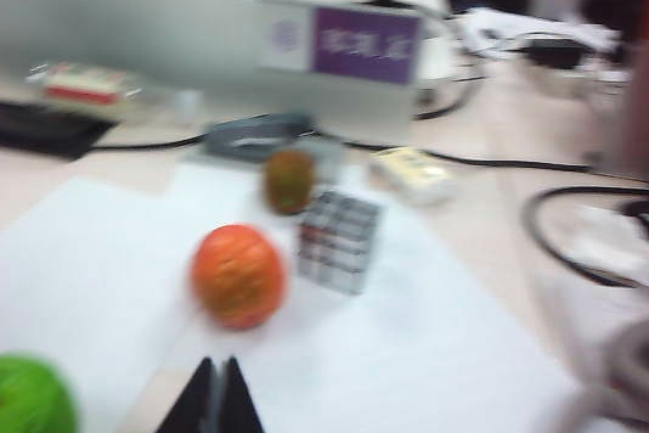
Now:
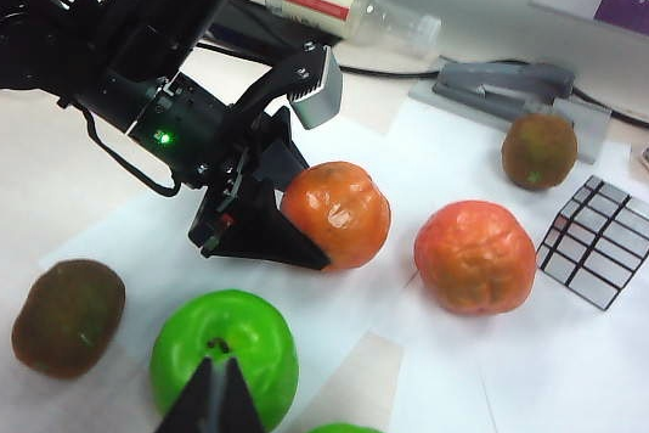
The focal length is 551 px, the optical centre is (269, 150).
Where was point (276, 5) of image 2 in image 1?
[41, 104]
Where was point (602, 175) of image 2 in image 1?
[340, 190]
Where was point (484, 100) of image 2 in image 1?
[241, 150]
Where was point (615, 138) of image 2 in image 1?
[350, 161]
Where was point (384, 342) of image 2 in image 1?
[172, 373]
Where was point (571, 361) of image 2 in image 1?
[332, 341]
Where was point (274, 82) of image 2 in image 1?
moved
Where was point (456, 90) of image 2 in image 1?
[219, 148]
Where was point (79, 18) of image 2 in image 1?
moved
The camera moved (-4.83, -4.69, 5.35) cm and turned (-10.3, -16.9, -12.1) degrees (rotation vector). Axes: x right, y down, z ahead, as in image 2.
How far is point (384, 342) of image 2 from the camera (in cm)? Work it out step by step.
Same point in image 1: (172, 373)
Lens distortion: small
Without the rotation = (172, 373) rotated by (10.3, 16.9, 12.1) degrees = (304, 255)
Disparity in y = 255 - 342 = -87 px
Pixels from centre = 255 - 150 = 105 px
Depth = (focal length × move down - pixels from centre × move ahead) / disparity = (551 × (-4.69) - 105 × 5.35) / (-87) = (-2584.19 - 561.75) / (-87) = -3145.94 / (-87) = 36.2 cm
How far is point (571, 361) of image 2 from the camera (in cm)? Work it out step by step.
Same point in image 1: (332, 341)
Lens distortion: small
Without the rotation = (332, 341) rotated by (10.3, 16.9, 12.1) degrees = (466, 271)
Disparity in x = 466 - 571 = -105 px
Pixels from centre = 466 - 269 = 197 px
Depth = (focal length × move right - pixels from centre × move ahead) / disparity = (551 × (-4.83) - 197 × 5.35) / (-105) = (-2661.33 - 1053.95) / (-105) = -3715.28 / (-105) = 35.4 cm
